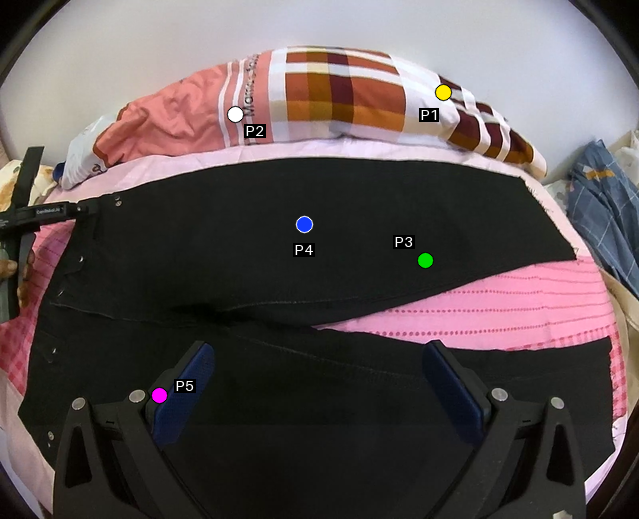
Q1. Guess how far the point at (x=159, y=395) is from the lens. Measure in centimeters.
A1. 6.2 cm from the camera.

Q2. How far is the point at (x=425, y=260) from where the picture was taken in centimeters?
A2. The point at (x=425, y=260) sits about 17.3 cm away.

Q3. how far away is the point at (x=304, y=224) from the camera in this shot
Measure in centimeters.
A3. Close to 18.2 cm.

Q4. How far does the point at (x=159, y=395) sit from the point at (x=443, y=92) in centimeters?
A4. 48.8 cm or so.

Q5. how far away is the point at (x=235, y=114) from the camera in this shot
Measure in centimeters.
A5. The point at (x=235, y=114) sits about 27.9 cm away.

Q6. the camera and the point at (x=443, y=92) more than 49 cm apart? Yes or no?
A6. No

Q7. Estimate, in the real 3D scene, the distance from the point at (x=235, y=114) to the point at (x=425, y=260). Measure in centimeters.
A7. Just about 30.7 cm.

